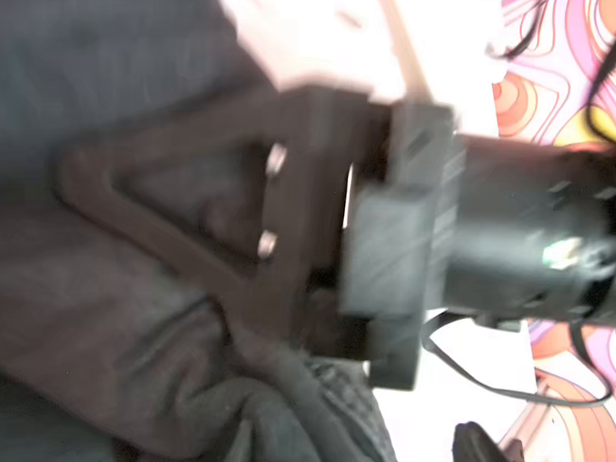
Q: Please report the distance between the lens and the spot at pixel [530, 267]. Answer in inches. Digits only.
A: 4.0
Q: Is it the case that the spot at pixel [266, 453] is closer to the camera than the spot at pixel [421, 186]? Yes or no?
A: no
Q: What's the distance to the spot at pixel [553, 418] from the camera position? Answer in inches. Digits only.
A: 24.6
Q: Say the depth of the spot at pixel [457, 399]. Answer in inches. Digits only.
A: 16.0
